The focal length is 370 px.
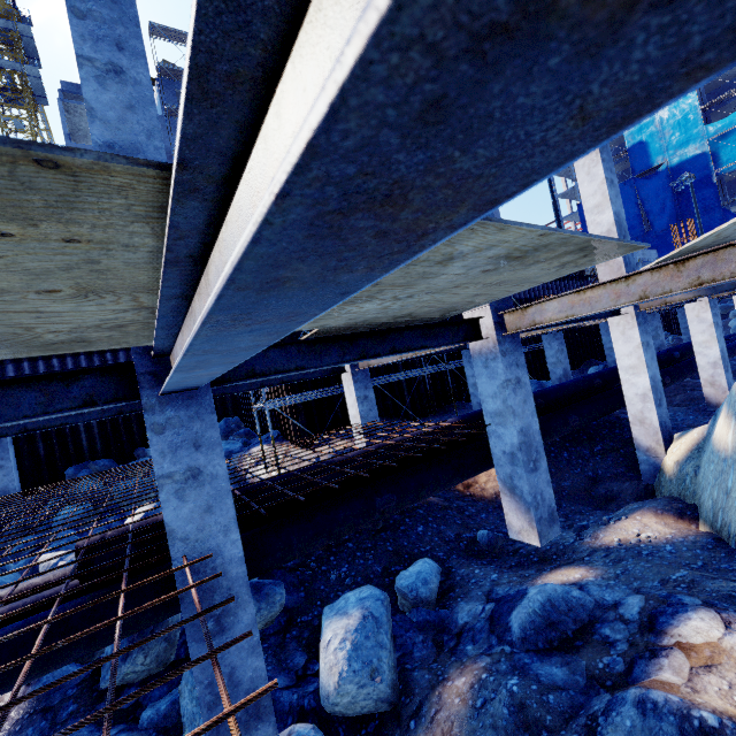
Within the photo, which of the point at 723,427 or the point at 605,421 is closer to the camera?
the point at 723,427

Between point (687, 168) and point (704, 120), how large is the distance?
5.90 meters

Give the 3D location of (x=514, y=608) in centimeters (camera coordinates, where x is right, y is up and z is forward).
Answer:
(191, -313, 479)

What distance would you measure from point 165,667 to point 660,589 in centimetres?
684

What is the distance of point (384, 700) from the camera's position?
172 inches

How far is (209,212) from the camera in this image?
1072 millimetres

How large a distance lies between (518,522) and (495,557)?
5.20 ft

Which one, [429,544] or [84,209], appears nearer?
[84,209]

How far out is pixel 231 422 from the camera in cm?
1711

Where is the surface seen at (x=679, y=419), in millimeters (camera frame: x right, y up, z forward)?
(9781, -1609, 11570)

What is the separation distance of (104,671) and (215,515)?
3.87 meters

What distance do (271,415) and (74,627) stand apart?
38.7 feet

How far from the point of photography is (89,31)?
352 cm

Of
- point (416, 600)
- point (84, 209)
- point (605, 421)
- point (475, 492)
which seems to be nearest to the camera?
point (84, 209)

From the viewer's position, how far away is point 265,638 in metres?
5.73

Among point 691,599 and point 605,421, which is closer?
point 691,599

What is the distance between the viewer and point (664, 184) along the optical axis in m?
48.8

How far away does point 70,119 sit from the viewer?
33.4 metres

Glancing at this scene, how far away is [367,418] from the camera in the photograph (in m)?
10.3

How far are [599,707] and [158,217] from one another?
15.8ft

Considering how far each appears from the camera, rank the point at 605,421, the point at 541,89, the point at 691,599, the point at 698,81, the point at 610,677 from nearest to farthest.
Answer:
the point at 541,89
the point at 698,81
the point at 610,677
the point at 691,599
the point at 605,421

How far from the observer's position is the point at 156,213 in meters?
1.06

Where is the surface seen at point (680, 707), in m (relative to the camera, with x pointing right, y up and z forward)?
(2.43, -2.64, 2.86)
